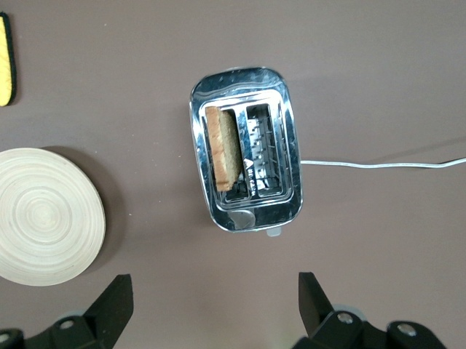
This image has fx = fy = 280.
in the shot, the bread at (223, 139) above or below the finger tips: above
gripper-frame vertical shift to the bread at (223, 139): 8cm up
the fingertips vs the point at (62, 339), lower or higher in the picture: higher
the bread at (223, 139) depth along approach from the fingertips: 25cm
